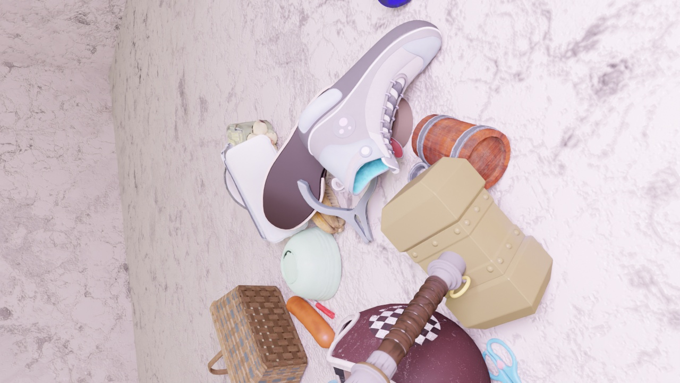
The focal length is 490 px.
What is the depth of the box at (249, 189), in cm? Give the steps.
Edge pixels: (239, 143), (281, 241)
Actual size ≈ 21.2 cm
Apparent size = √((281 - 239)² + (241 - 143)²) = 107 px
Depth = focal length × actual size / apparent size = 490 × 21.2 / 107 = 97.1 cm
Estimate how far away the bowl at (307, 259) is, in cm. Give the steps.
Edge pixels: (313, 227), (313, 300)
Actual size ≈ 14.4 cm
Apparent size = 300 - 227 = 73 px
Depth = focal length × actual size / apparent size = 490 × 14.4 / 73 = 96.7 cm
